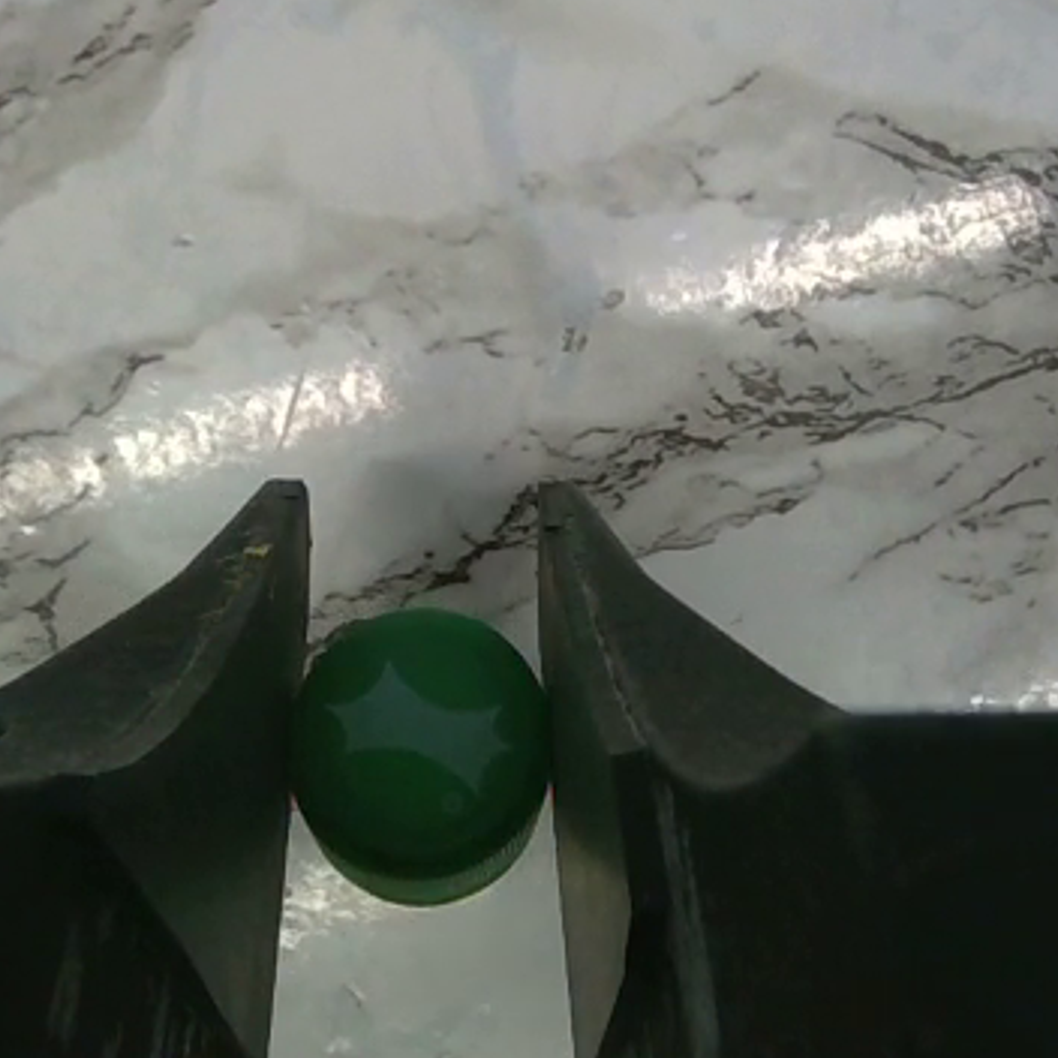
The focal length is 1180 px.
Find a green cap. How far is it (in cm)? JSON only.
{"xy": [422, 746], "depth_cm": 12.1}
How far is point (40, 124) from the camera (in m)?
0.178
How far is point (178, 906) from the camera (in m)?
0.080
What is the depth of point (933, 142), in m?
0.164
